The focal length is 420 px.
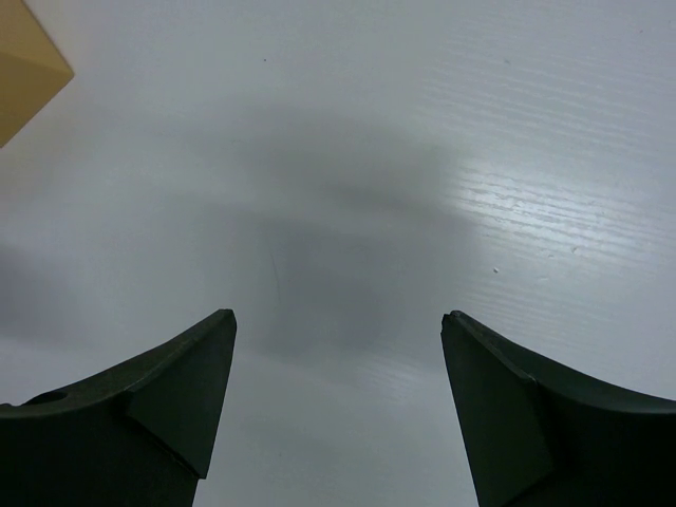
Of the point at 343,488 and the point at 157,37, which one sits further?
the point at 343,488

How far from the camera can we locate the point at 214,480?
284mm

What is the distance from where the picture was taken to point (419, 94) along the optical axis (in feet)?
0.72

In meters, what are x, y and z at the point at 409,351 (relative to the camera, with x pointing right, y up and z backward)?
(0.037, -0.054, -0.243)

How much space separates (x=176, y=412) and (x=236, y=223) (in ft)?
0.54

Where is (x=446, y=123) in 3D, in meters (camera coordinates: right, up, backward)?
(0.053, 0.072, -0.219)

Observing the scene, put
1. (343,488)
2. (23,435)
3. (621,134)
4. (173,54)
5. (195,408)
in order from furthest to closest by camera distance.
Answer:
1. (343,488)
2. (173,54)
3. (621,134)
4. (195,408)
5. (23,435)

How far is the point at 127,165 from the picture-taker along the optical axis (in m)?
0.26

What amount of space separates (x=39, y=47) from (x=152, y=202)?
0.11 m

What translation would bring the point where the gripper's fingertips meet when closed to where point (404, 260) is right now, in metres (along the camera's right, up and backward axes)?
(0.036, 0.021, -0.086)

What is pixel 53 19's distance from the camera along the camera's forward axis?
0.25 metres

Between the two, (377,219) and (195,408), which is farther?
(377,219)

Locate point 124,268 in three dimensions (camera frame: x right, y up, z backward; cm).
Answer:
(-14.5, -0.7, -27.0)

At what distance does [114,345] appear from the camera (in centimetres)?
28.1

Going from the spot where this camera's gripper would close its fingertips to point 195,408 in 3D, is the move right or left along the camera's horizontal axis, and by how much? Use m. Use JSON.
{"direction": "left", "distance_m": 0.037}

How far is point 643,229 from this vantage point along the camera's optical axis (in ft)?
0.69

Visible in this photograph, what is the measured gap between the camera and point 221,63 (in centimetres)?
23.6

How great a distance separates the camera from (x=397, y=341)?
24.3 centimetres

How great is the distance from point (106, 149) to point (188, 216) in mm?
68

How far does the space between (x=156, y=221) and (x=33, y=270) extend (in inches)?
4.14

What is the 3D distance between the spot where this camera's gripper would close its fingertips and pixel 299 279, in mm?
103

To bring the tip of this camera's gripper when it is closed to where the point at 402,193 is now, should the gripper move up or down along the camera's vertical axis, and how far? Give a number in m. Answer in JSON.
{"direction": "up", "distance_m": 0.057}

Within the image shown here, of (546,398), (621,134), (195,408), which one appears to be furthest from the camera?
(621,134)

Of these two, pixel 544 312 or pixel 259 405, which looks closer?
pixel 544 312

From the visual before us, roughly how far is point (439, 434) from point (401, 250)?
11.3 cm

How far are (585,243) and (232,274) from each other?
0.20 m

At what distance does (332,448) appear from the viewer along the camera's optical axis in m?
0.26
